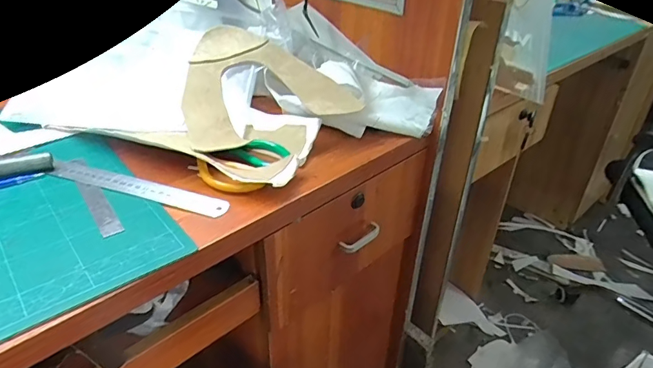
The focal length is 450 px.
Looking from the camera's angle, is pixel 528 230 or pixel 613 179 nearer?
pixel 613 179

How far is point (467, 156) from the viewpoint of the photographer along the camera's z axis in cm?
76.3

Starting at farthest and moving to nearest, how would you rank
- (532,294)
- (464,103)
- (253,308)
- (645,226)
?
(532,294)
(645,226)
(464,103)
(253,308)

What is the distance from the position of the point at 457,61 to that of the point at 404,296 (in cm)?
44.1

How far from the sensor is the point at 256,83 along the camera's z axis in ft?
2.147

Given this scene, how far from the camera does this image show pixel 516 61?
724mm

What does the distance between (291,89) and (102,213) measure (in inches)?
11.56

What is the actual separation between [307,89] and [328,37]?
5.86 inches

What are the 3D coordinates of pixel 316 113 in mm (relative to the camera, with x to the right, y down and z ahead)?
(-13, -91, 583)

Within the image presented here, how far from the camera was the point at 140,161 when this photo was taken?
542 mm

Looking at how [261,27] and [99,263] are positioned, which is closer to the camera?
[99,263]

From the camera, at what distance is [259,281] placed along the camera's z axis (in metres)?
0.529

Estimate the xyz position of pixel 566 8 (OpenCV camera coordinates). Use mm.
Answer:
(780, -571, 1459)

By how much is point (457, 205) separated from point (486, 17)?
1.088ft

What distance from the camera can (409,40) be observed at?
2.066 ft

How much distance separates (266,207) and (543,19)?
0.480m

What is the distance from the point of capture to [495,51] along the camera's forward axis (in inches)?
26.94

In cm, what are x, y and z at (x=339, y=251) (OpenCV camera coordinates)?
(1.8, 9.0, 60.1)

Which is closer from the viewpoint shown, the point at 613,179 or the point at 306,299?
the point at 306,299

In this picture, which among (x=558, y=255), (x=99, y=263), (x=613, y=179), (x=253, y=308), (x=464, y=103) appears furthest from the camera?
(x=558, y=255)

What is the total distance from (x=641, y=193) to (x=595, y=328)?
1.853 ft

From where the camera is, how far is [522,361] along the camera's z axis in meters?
1.076

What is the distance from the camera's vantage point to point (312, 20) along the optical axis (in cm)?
71.3
